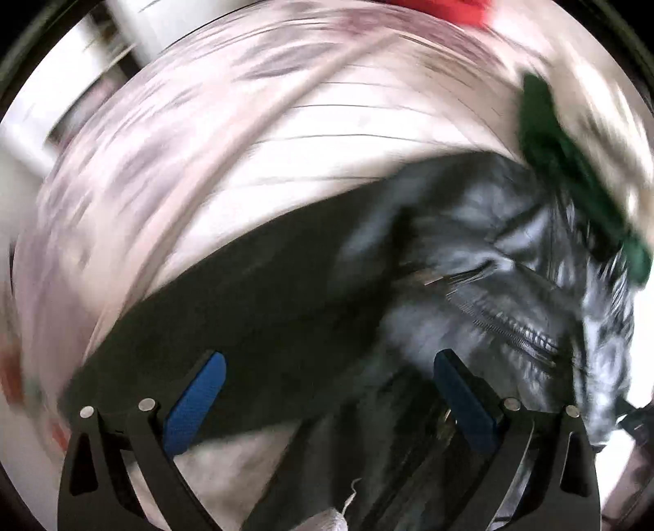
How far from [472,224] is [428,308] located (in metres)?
0.087

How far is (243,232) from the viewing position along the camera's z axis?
20.0 cm

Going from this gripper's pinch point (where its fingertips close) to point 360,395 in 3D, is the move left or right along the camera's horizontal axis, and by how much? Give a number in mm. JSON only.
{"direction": "right", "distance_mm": 23}

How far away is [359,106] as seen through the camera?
239mm

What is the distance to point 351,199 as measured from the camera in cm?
19.5

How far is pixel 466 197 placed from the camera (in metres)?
0.187

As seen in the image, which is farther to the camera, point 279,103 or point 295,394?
point 279,103

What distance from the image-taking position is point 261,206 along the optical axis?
0.677ft

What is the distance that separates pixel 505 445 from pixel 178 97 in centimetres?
50.5

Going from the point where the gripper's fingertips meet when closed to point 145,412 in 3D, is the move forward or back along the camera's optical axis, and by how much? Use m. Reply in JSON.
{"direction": "back", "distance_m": 0.074}

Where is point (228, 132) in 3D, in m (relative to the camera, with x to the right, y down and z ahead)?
(-0.115, -0.165, 0.234)

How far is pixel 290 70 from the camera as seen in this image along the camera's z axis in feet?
0.878

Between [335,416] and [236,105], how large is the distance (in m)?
0.353

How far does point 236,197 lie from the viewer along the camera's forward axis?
0.210 metres

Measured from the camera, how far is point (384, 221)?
18.3 cm

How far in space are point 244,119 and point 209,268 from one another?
0.187m

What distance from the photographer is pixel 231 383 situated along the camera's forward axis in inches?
6.06

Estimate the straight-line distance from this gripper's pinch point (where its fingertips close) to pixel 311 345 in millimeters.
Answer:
34

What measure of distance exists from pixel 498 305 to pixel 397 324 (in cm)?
9.7

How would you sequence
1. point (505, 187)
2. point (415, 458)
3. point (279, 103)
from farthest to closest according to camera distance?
point (279, 103) → point (505, 187) → point (415, 458)

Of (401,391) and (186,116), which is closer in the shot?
(401,391)

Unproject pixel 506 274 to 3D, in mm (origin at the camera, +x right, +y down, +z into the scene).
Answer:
(158, -1, 180)

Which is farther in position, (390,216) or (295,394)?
(390,216)

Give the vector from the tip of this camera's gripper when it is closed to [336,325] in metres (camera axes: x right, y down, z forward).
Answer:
(0.005, -0.001, 0.033)

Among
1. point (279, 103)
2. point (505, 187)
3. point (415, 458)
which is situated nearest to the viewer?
point (415, 458)

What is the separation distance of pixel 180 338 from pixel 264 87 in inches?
12.55

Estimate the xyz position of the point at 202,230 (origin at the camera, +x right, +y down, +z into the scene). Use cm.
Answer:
(-11.5, -4.1, 20.3)
